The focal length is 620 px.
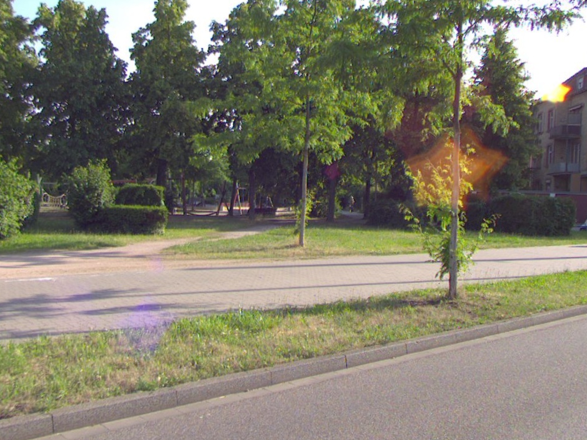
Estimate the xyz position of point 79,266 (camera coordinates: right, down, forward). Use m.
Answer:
(-4.02, 0.84, 11.33)

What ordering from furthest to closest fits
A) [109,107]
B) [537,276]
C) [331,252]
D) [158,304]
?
[109,107], [331,252], [537,276], [158,304]

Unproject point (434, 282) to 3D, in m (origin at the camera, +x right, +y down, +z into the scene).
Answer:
(2.51, 1.09, 11.50)

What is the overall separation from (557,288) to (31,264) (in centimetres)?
975

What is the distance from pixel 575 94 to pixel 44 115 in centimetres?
5743

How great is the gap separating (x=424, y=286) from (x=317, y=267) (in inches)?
101

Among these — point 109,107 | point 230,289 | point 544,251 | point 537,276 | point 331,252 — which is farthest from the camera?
point 109,107

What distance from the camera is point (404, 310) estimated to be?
864 centimetres

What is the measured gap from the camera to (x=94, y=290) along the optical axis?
8735 millimetres

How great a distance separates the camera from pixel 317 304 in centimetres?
853

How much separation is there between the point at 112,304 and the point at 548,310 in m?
6.18

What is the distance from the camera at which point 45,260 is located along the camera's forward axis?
1224cm

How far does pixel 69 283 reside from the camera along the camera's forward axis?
9.25 m

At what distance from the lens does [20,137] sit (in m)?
35.3

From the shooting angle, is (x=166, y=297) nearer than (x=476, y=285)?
Yes

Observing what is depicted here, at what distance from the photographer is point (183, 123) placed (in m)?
29.4

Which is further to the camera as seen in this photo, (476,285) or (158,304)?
(476,285)

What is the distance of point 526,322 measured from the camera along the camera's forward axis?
344 inches

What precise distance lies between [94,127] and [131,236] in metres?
12.6

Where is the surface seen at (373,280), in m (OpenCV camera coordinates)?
(1.41, 1.04, 11.36)

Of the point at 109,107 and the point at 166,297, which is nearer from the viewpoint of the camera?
the point at 166,297

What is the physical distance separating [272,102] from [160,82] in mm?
14979

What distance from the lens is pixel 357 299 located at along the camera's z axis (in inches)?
356
